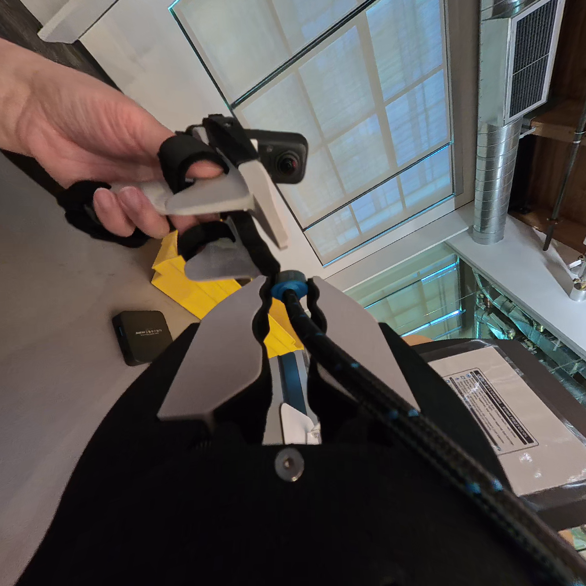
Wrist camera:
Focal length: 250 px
Please report the distance between the lens and pixel (389,276). Measure in cm. Spell it out. Answer: three hundred seventy-five centimetres
Determine whether the black switch at (142,336) is located at a distance greater than 10 centimetres from the camera. Answer: yep
Which is closest to the camera between the laminated sheet at (507,412) and pixel (320,149)? Answer: the laminated sheet at (507,412)
please estimate depth for pixel (314,297)
Measure in cm. Spell it out. Answer: twelve centimetres
